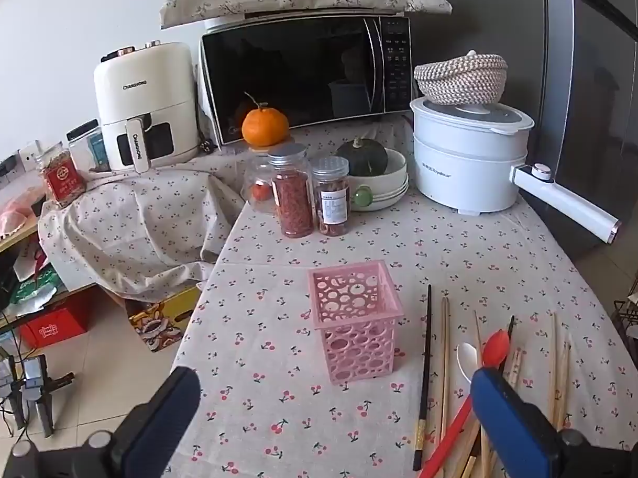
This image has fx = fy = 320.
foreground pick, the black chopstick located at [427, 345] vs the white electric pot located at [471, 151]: black chopstick
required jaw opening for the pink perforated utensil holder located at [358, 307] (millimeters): 74
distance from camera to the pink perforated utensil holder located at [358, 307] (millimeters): 350
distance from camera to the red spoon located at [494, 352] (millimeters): 308
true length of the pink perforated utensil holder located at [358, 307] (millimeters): 119
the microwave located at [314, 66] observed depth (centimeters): 55.3
